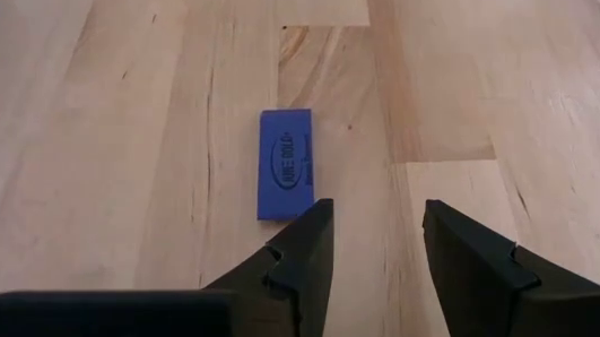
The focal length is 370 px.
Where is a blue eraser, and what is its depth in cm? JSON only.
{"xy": [285, 149], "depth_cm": 14.3}
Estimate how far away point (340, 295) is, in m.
0.125
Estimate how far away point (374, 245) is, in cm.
13.4
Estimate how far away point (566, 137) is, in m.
0.165
